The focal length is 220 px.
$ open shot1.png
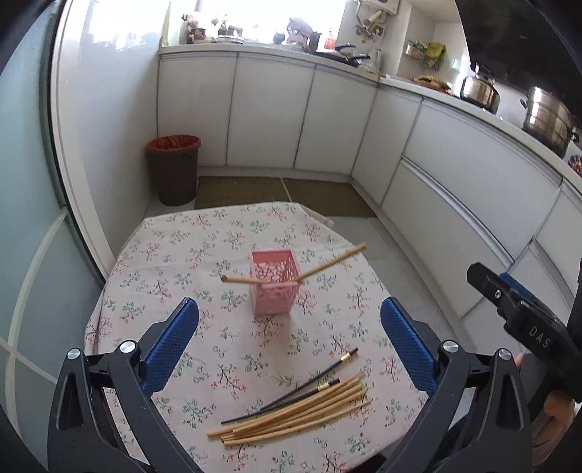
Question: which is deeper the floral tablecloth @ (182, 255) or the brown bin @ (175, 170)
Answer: The brown bin.

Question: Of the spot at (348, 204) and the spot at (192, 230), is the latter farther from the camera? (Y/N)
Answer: N.

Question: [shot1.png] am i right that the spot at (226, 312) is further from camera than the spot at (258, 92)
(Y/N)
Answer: N.

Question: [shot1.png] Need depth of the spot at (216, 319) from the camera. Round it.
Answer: 36 cm.

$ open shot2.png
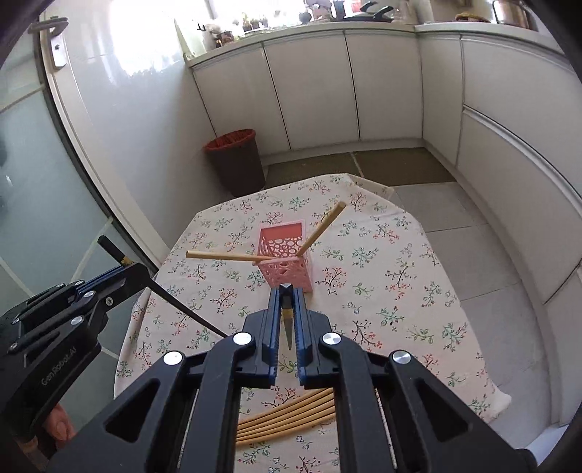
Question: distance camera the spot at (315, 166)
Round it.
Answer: 119 cm.

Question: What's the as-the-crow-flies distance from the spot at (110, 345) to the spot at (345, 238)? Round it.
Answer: 54 cm.

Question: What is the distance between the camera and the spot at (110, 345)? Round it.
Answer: 31 cm.

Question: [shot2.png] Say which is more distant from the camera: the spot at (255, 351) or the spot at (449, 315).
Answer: The spot at (449, 315).

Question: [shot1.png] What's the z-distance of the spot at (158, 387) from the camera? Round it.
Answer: 6 cm.

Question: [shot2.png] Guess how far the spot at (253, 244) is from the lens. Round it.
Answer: 49 cm.

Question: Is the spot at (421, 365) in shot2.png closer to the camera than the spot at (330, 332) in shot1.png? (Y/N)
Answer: Y.

